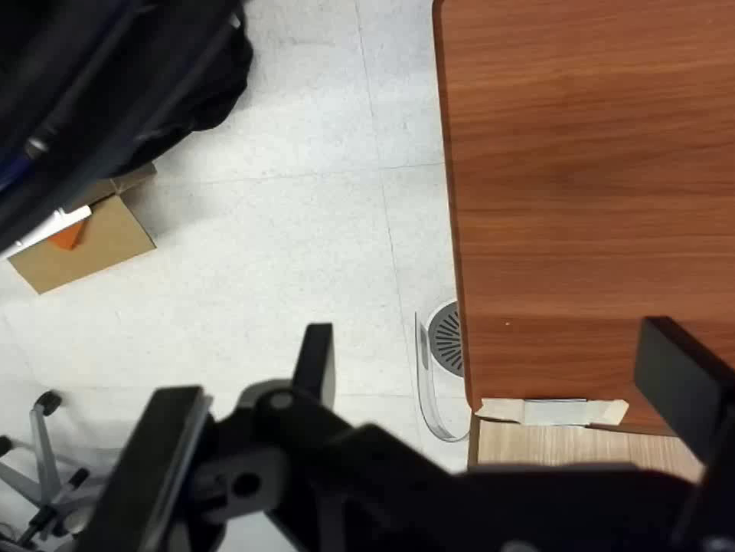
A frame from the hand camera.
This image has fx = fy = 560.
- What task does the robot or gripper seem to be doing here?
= No clear task is visible; the open gripper is just held over the edge of a table with nothing in its grasp.
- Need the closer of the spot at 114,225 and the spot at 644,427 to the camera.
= spot at 644,427
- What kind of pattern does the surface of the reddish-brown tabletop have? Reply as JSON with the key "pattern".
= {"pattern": "wood grain"}
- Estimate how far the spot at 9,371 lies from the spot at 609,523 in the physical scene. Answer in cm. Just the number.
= 222
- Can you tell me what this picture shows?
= It looks down past a black gripper at a reddish-brown wood-grain tabletop and a pale tiled floor, with an open cardboard box, some dark fabric and the wheeled base of a chair around the edges.
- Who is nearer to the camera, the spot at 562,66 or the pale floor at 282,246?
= spot at 562,66
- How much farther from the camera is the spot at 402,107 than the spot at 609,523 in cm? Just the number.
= 112
